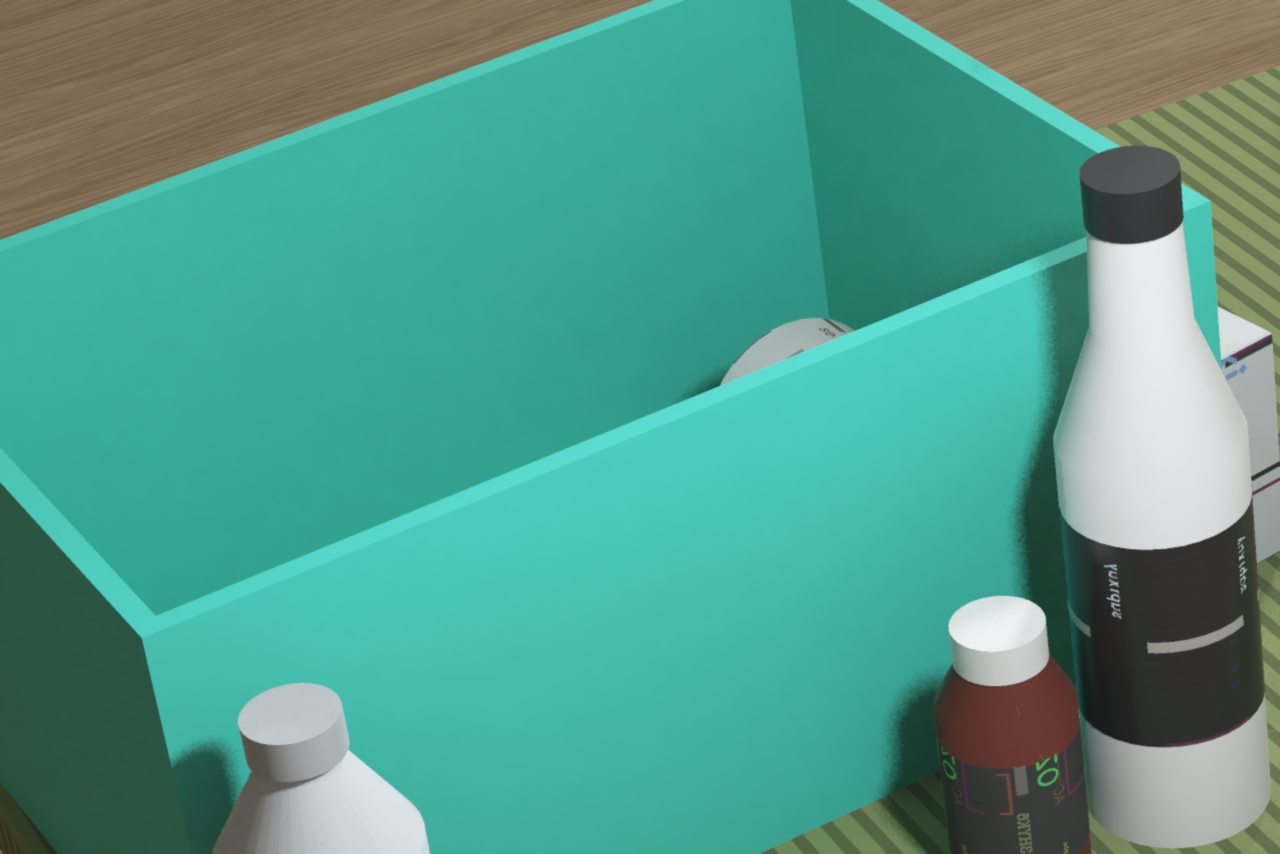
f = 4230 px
1. In this picture, how far from the camera is pixel (989,796)? Tell me briefly.
1.31 metres.
2. So how far away from us is the bottle at (1158,532) in this picture? Tell me briefly.
Depth: 1.29 metres.
3. Depth reading at pixel (123,318)? Tell me briefly.
The depth is 1.48 metres.
